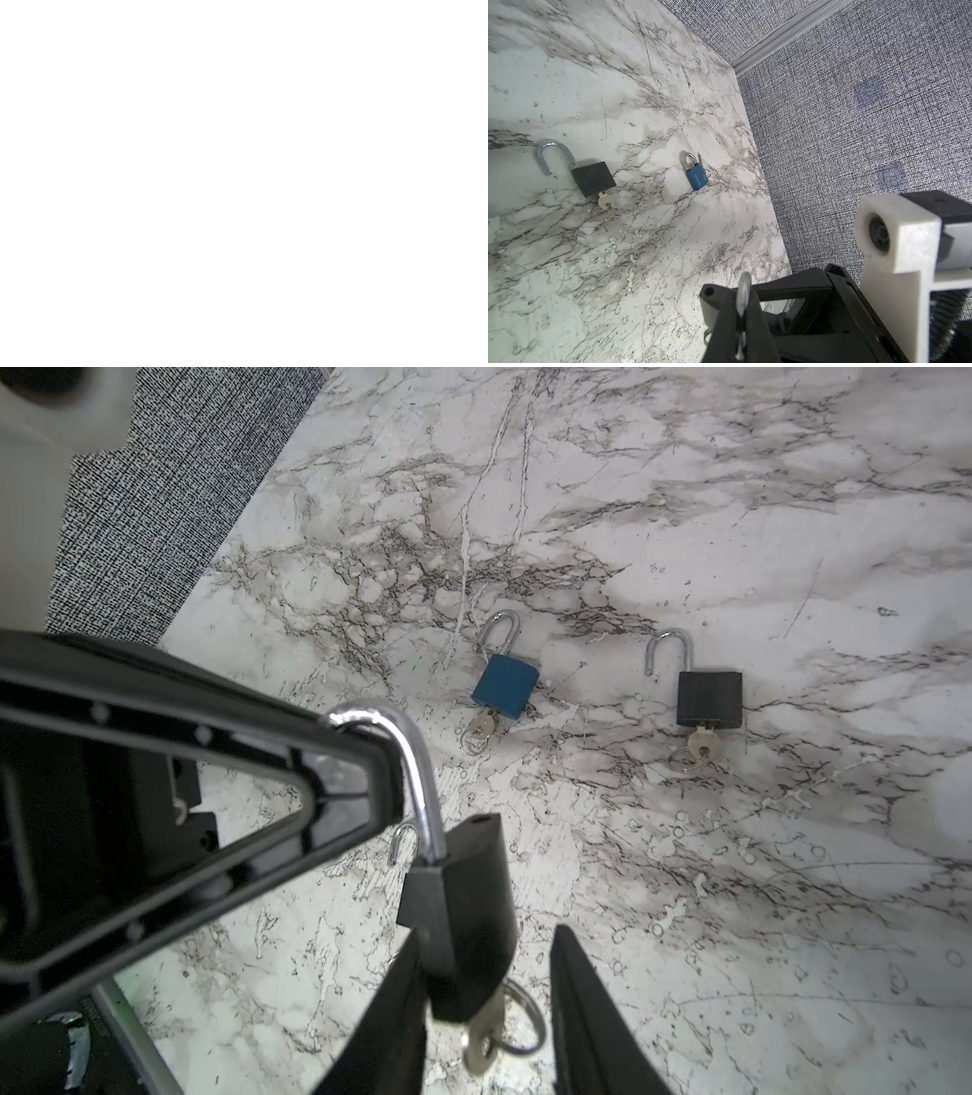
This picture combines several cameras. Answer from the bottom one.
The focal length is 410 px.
which of the black padlock seen at <463, 915> and pixel <201, 583> does the camera see from farther away pixel <201, 583>
How far into the scene is the blue padlock seen at <504, 686>, counting from the camera? Use mm. 274
The key seen at <481, 1045> is how far from the camera? Use mm. 85
Would you say pixel <458, 944> is behind pixel <746, 568>, depth-wise, from the camera's view? (Y/N) N.
Looking at this photo, what's the depth of pixel <745, 935>? Use mm. 192
Under 90 mm from the camera, pixel <653, 741>? (Y/N) N.
